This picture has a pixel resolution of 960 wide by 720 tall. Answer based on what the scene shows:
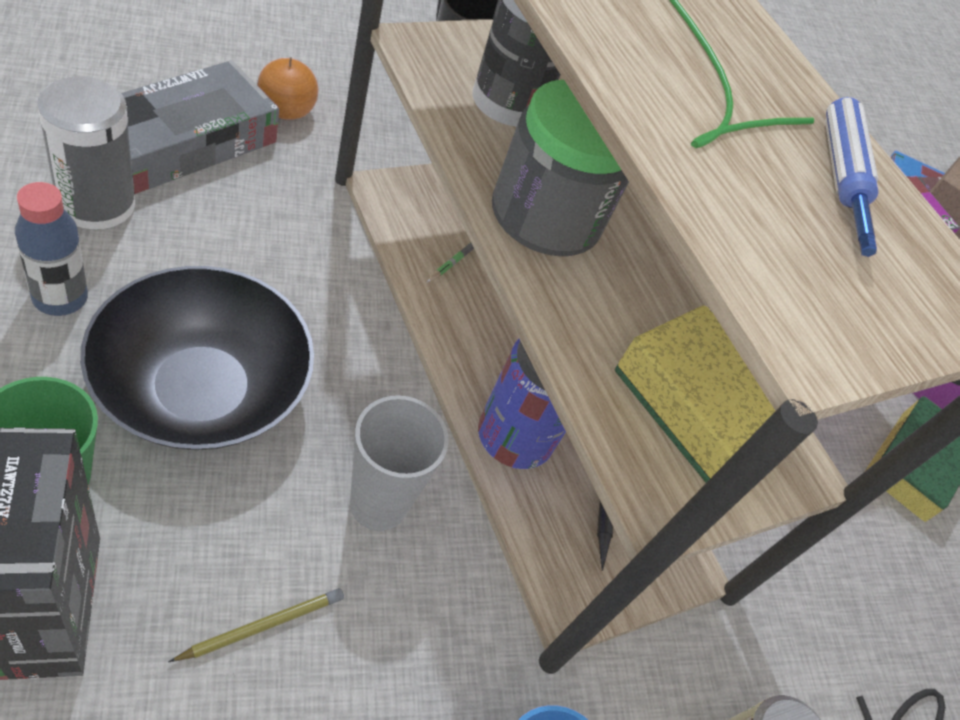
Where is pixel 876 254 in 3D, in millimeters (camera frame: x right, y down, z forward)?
(209, -56, 468)

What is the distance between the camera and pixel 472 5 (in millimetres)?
1012

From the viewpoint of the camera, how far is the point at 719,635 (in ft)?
2.359

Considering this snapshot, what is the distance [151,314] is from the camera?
0.734 metres

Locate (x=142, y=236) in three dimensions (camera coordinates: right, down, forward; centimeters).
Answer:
(-30.6, -11.2, 80.7)

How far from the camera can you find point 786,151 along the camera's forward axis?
0.501m

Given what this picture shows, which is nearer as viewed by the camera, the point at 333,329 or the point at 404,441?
the point at 404,441

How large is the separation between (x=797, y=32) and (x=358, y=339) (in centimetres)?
90.2

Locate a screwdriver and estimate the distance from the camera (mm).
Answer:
[853, 166], 477 mm

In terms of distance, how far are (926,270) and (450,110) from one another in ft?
1.298

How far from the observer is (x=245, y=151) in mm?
893

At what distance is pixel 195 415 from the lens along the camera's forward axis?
713 millimetres

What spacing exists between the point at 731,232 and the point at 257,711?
1.438 ft

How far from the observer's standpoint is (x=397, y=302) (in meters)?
0.830

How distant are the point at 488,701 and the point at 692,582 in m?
0.199

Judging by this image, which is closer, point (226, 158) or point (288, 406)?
point (288, 406)

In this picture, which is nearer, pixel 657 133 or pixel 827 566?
pixel 657 133

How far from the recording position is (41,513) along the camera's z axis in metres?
0.486
